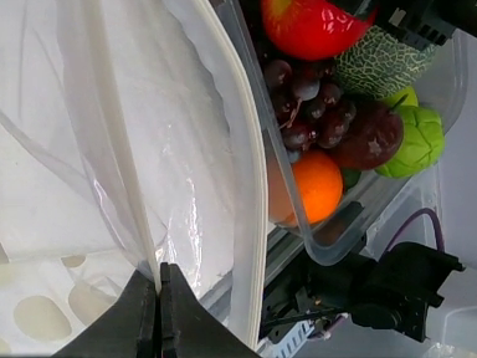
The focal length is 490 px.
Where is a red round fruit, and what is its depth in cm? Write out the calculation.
Position in the image: (308, 29)
Edge pixels: (261, 3), (354, 43)
Span in the image = √((354 - 261)² + (43 - 3)²) = 101 px
Real span ≈ 7.5 cm
Depth = focal length × real span / span in the image = 490 × 7.5 / 101 = 36.4 cm
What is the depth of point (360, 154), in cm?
42.0
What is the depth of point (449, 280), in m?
0.445
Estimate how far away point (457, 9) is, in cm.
27.1
